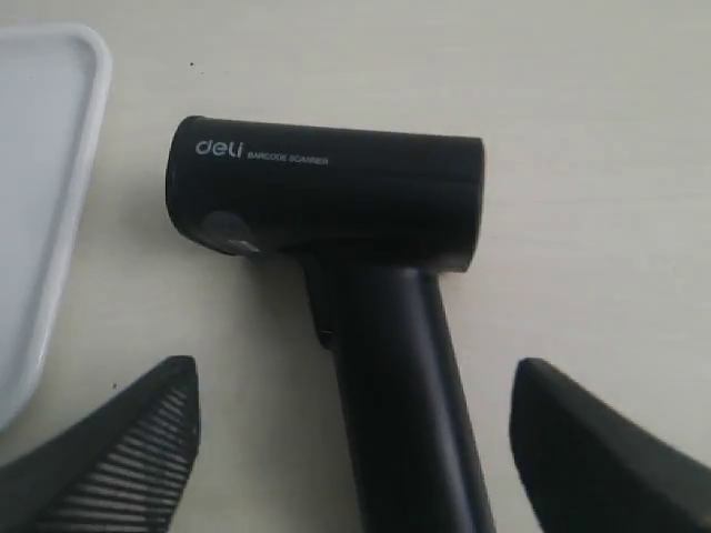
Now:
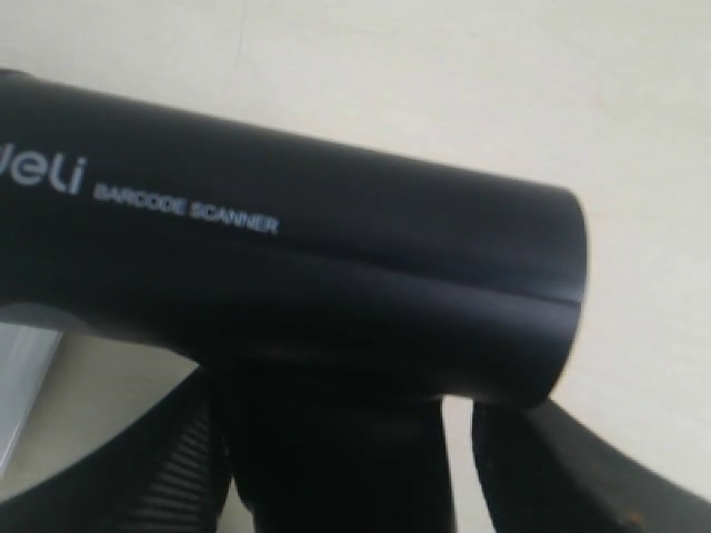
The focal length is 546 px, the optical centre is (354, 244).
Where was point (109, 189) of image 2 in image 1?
moved
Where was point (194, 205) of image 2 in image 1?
moved
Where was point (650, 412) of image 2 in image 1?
[526, 97]
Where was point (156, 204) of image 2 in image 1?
moved
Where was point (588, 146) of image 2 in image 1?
out of view
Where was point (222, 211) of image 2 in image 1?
moved
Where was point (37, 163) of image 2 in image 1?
moved
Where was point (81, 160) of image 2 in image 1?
moved
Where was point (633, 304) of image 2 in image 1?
[497, 33]
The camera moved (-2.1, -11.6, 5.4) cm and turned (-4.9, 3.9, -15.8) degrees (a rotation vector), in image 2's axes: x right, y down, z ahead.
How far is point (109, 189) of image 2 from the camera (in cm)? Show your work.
Same point in image 1: it moved, so can't triangulate
Depth by eye: about 7.3 cm
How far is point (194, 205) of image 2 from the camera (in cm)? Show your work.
Same point in image 1: it moved, so can't triangulate
Depth by eye: about 7.4 cm
